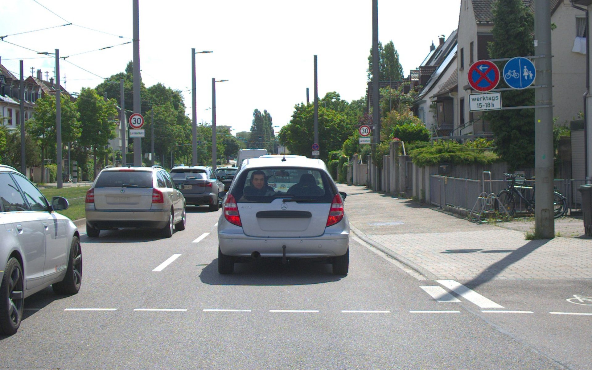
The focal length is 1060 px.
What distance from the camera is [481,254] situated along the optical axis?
17045 mm

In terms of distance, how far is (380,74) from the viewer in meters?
53.7

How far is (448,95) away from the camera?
58.7 meters

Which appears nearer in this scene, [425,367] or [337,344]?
[425,367]

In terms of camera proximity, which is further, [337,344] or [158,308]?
[158,308]

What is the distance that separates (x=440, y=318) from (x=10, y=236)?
13.8 feet

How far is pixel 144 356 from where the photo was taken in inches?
328

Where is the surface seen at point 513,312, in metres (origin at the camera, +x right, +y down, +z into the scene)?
(2.25, 1.34, 10.86)

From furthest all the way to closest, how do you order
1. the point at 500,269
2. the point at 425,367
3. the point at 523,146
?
the point at 523,146, the point at 500,269, the point at 425,367

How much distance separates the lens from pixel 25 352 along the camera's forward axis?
8473 millimetres

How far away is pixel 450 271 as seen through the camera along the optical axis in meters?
14.7

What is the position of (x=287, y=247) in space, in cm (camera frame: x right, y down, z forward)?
(-8, 83, 1322)

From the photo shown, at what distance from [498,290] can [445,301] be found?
1.41m

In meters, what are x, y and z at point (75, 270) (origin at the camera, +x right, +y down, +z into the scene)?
(-2.37, 0.96, 11.47)

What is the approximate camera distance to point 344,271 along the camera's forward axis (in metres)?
13.6

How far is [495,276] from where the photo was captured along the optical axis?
557 inches

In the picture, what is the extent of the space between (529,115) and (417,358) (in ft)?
90.2

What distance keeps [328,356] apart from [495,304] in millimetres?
3643

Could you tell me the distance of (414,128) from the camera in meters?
54.4

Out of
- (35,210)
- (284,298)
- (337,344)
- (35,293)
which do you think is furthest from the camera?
(284,298)

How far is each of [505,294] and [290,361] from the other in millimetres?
4872

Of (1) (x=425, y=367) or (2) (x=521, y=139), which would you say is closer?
(1) (x=425, y=367)

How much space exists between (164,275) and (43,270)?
13.7ft
